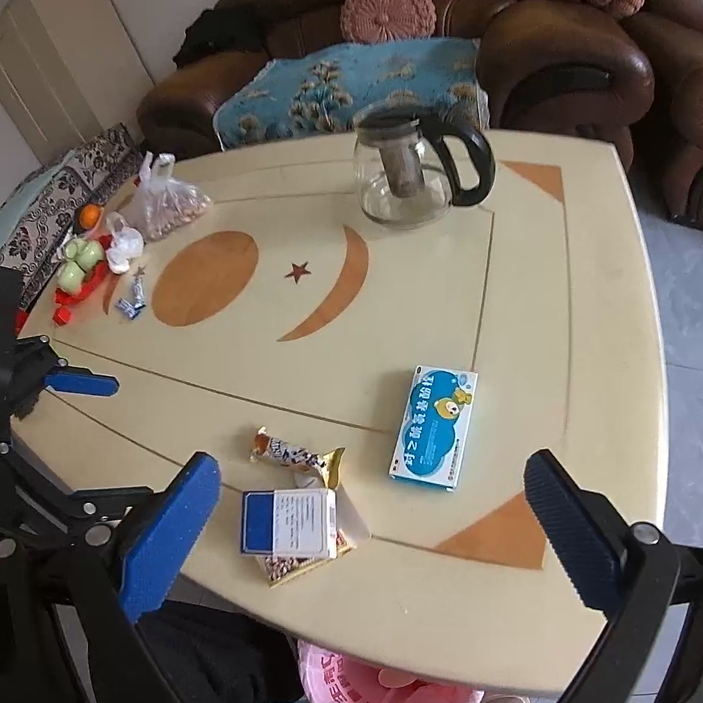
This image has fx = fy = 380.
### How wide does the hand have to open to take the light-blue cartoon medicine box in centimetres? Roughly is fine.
6

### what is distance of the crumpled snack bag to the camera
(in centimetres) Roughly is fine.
29

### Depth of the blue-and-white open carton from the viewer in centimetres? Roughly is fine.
30

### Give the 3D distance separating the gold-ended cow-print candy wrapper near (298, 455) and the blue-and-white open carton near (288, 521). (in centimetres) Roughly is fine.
6

